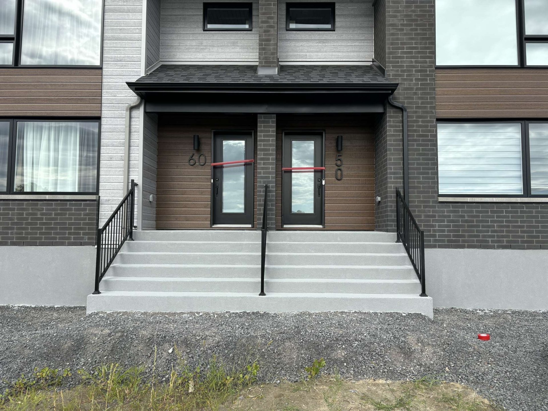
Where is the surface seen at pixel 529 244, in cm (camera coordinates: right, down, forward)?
(401, 62, 557)

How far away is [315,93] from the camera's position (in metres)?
5.72

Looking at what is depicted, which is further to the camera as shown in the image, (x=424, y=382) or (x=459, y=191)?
(x=459, y=191)

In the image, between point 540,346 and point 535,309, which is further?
point 535,309

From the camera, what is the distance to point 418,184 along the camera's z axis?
224 inches

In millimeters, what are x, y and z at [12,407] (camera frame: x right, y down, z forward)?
(-1959, 1516, 2660)

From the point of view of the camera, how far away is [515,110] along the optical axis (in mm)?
5766

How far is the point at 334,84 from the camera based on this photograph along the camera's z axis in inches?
221

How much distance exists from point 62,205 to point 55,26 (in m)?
3.08

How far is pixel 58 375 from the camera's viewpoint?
3139 millimetres

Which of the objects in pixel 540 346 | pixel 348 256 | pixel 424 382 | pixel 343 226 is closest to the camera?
pixel 424 382

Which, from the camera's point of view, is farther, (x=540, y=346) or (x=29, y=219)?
(x=29, y=219)

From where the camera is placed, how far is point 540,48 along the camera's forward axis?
5863 millimetres

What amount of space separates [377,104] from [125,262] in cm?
462

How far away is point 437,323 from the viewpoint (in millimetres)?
4285

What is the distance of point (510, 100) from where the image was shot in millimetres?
5781

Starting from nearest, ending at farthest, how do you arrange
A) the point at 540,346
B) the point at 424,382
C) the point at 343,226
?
the point at 424,382, the point at 540,346, the point at 343,226

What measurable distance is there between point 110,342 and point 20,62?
5.21 m

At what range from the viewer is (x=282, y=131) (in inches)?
264

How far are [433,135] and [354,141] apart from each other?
1374 mm

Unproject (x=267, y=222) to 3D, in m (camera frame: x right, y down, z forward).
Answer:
(-0.11, 0.28, 5.86)

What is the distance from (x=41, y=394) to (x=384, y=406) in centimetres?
273

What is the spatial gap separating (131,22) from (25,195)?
11.1 ft
